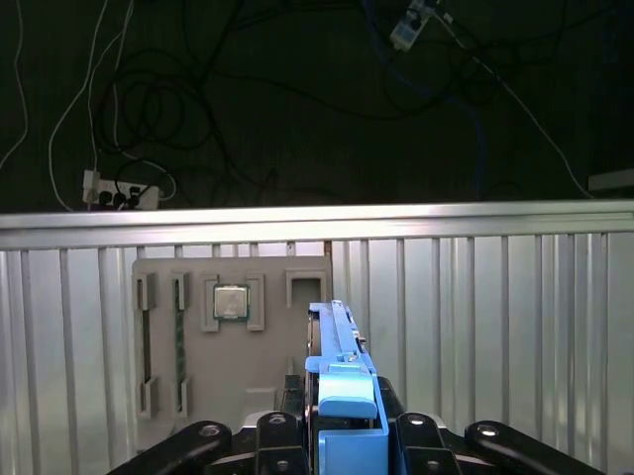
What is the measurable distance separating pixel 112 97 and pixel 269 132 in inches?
19.76

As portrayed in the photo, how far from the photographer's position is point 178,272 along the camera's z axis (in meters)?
0.394

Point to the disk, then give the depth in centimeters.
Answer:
(335, 342), 16.6 centimeters

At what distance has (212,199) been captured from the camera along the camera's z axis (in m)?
1.242

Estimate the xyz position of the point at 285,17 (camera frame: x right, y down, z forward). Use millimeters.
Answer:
(-99, -715, 1230)

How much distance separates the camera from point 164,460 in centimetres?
9.0

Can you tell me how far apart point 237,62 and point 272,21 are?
0.173 metres

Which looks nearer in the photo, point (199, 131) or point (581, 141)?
point (199, 131)

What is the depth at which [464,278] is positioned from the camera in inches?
17.28

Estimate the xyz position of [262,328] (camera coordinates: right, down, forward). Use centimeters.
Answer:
(-5.7, 8.8, 40.5)

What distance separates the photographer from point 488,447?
99 mm

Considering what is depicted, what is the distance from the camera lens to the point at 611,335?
45.3 cm

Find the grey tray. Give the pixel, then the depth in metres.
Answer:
(266, 376), 0.416 metres

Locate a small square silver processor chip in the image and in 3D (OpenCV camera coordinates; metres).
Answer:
(231, 301), at (-0.088, 0.060, 0.401)

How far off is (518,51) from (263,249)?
1301mm

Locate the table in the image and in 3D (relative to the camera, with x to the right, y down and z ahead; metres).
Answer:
(495, 327), at (0.203, 0.096, 0.443)

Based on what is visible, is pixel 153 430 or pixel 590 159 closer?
pixel 153 430

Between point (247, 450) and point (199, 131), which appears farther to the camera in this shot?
point (199, 131)

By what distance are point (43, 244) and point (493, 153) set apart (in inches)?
50.94

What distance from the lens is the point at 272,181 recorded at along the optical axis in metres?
1.253

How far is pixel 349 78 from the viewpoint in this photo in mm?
1257
